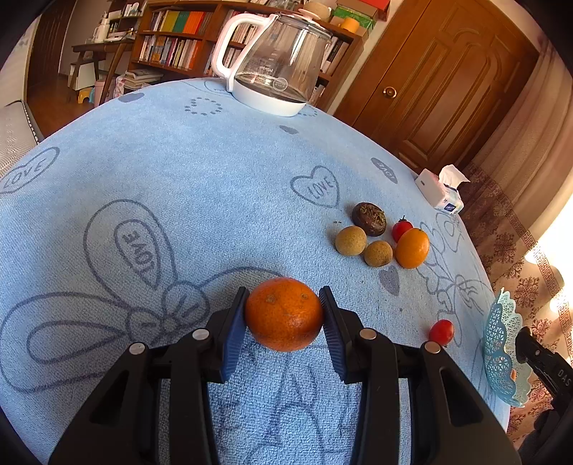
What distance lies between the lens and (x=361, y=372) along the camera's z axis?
6.2 centimetres

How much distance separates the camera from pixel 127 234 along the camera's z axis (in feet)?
0.370

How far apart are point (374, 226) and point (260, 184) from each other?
12.1 centimetres

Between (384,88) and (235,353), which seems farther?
(384,88)

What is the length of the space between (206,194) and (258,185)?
0.171 feet

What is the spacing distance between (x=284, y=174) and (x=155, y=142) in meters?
0.136

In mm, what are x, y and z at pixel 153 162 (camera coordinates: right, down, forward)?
(-110, -62, 156)

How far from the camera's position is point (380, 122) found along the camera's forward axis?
1038 mm

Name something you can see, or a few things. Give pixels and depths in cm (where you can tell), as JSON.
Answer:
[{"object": "red tomato", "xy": [402, 230]}, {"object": "dark fruit", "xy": [369, 219], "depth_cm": 21.4}, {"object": "orange tangerine", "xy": [284, 314], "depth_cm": 9.2}]

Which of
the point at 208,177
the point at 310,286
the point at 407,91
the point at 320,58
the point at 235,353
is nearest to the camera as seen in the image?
the point at 235,353

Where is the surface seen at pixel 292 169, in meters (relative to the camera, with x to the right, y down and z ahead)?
(0.010, -0.074, 0.238)

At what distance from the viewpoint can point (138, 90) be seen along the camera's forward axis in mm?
208

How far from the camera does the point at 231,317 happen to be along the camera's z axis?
0.087 metres

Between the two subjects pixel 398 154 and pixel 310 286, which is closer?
pixel 310 286

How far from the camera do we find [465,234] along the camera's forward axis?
42.1 cm

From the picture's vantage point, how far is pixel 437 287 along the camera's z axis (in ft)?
0.733

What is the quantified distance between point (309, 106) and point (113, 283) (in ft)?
1.657

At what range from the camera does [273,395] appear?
0.094 meters
